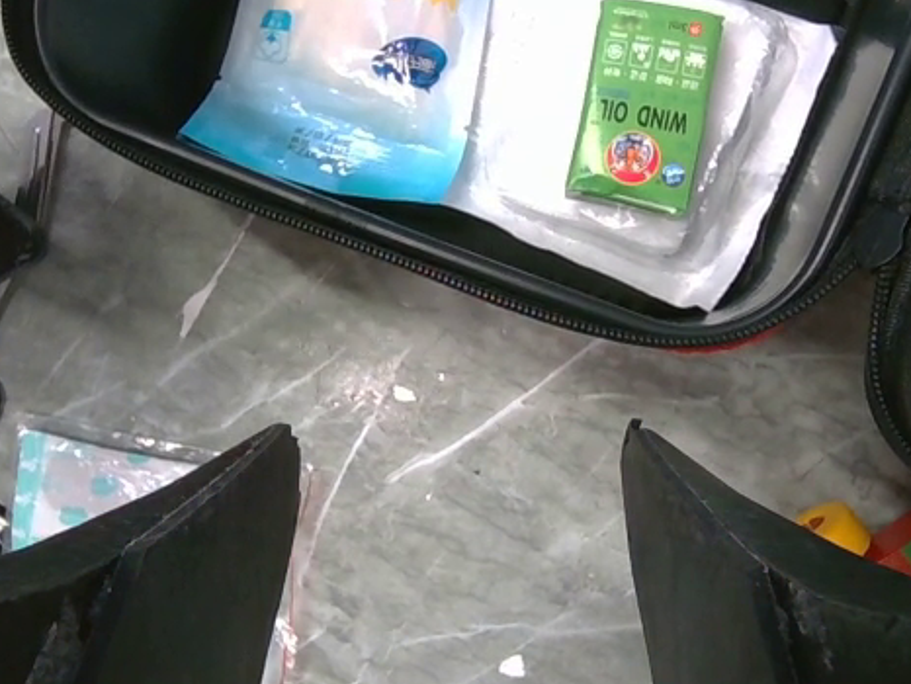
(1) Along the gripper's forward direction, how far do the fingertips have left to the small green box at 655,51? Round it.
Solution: ~12 centimeters
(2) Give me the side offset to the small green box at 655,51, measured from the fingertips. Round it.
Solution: Right 5 centimeters
